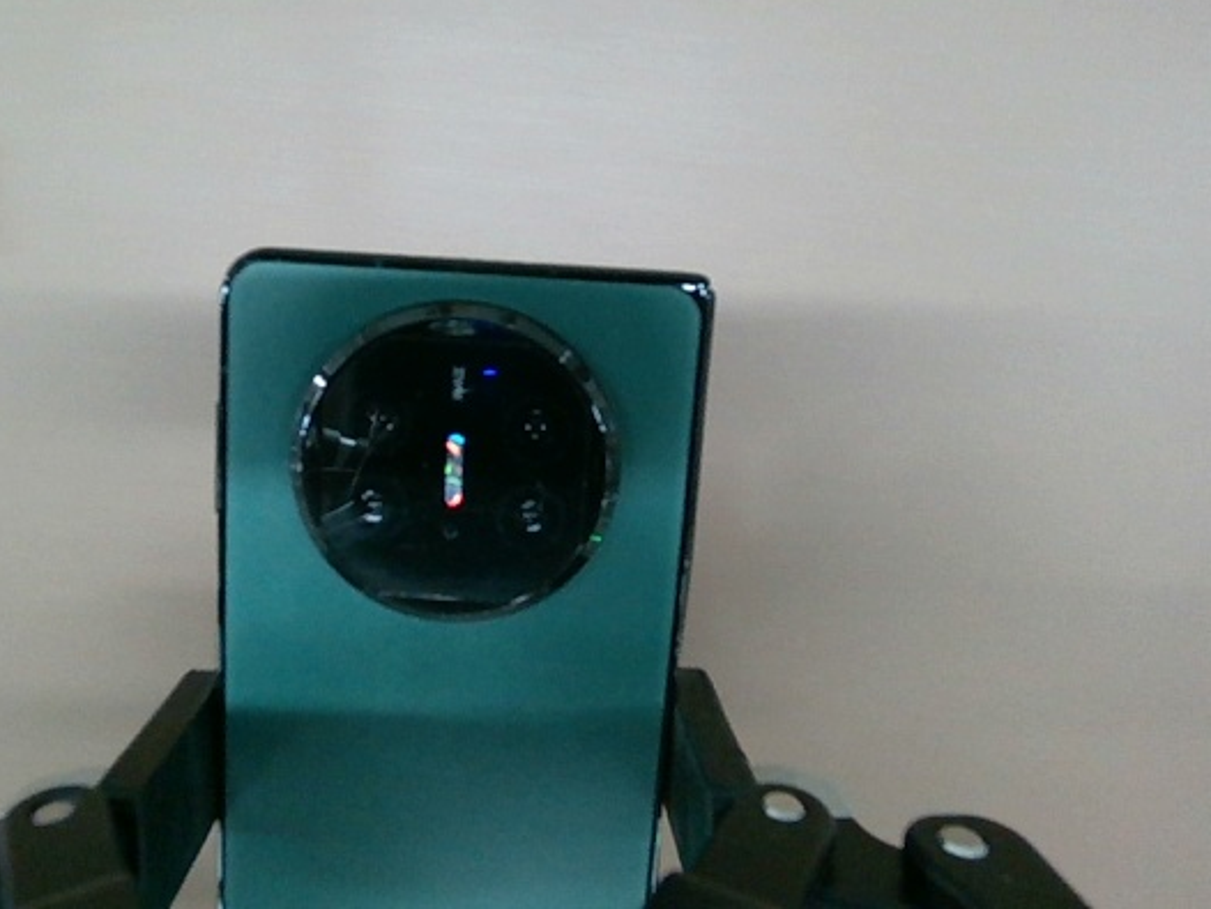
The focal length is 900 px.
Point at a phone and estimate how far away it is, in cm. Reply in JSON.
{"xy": [459, 438], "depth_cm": 12.6}
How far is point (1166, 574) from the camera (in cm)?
22.5
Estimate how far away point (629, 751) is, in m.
0.137
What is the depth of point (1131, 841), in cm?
23.7
